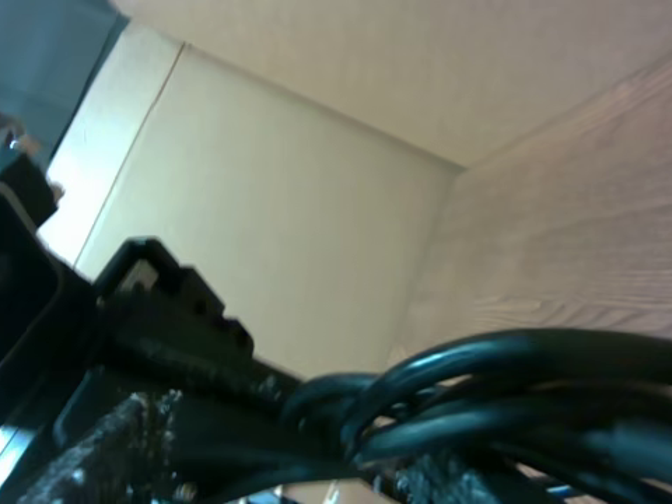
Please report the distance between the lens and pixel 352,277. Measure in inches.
38.5 inches.
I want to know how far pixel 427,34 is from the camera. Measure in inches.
22.3 inches.
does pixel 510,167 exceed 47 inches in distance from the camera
No.
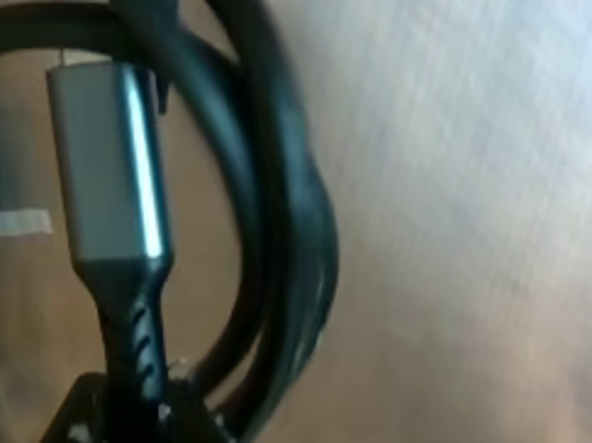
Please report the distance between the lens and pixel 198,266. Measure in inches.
7.6 inches.
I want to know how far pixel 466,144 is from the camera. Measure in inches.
7.6 inches.
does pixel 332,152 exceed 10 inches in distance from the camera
No.
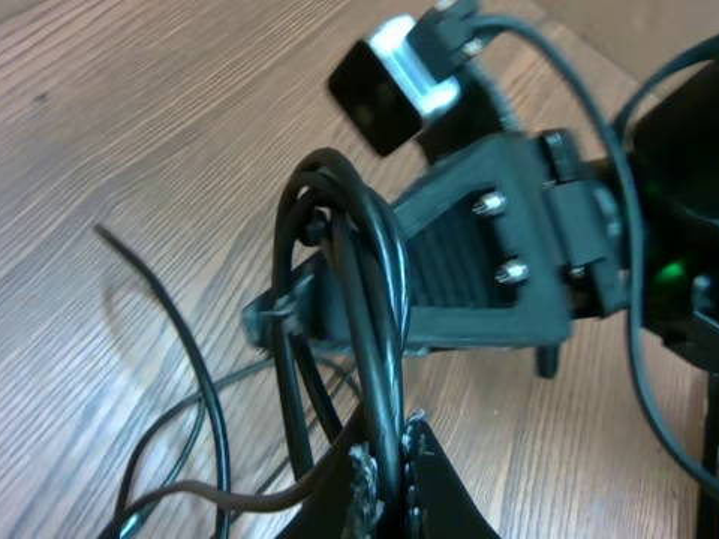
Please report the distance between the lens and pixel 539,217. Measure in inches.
5.7 inches.
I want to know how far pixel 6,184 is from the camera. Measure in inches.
14.3 inches.
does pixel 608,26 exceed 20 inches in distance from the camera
Yes.
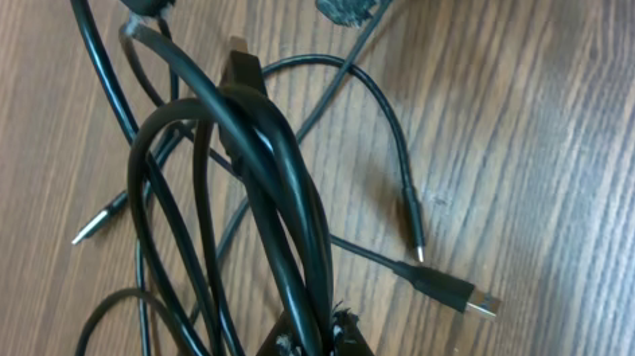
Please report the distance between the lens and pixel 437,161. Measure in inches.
8.5 inches.
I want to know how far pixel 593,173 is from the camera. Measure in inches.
7.5 inches.
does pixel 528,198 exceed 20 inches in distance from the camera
No.
